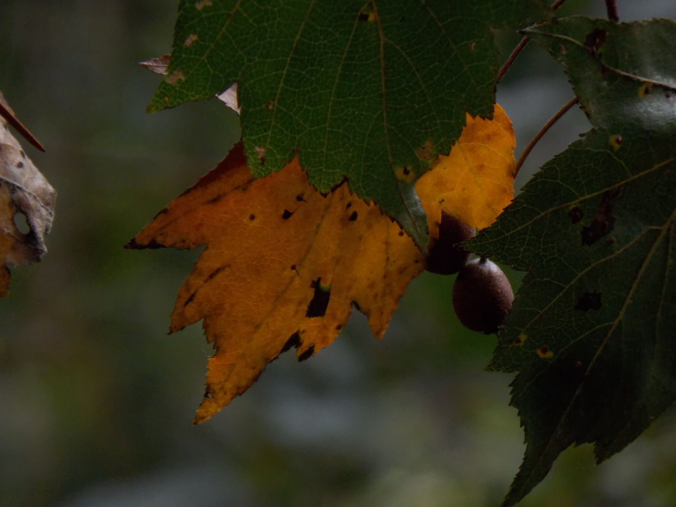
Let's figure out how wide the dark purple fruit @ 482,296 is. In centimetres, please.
Approx. 1cm.

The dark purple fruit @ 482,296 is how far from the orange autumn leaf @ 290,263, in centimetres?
Approx. 4cm.

